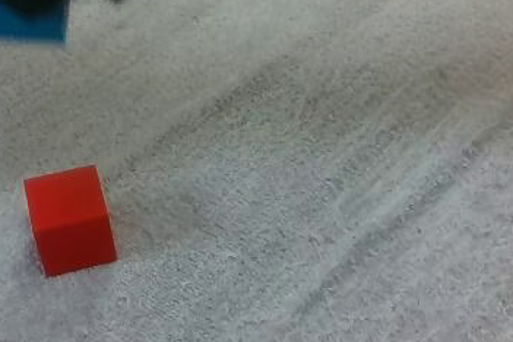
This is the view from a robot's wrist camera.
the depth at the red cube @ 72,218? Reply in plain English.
The depth of the red cube @ 72,218 is 0.459 m.
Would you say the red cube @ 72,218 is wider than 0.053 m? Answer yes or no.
No.
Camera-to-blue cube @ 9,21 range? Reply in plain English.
The blue cube @ 9,21 lies at roughly 0.398 m from the camera.
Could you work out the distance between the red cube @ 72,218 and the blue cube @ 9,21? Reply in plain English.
The distance separating the red cube @ 72,218 and the blue cube @ 9,21 is roughly 0.110 m.
